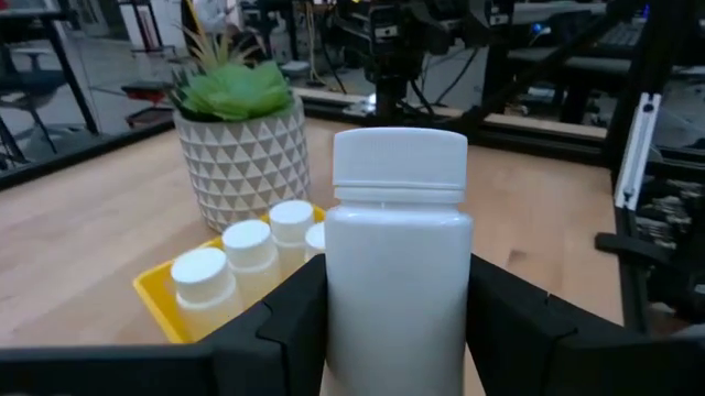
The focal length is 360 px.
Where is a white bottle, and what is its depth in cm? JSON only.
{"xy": [398, 227], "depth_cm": 7.9}
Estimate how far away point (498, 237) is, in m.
0.374
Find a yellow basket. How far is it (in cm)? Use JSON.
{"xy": [152, 284], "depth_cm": 24.9}
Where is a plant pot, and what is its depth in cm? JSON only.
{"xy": [246, 157], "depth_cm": 33.7}
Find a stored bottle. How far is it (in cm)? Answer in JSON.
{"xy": [248, 243], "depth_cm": 25.4}
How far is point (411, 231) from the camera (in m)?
0.079
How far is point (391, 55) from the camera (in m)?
0.458
